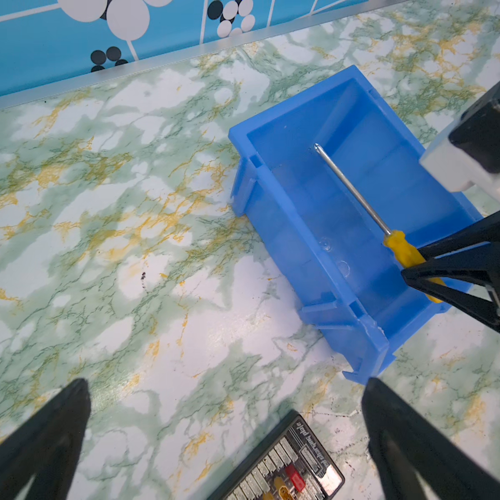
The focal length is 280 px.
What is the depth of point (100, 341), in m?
0.285
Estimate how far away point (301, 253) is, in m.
0.255
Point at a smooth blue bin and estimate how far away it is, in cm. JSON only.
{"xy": [325, 271], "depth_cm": 21.8}
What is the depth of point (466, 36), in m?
0.491
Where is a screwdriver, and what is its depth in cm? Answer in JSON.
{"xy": [408, 256], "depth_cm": 22.9}
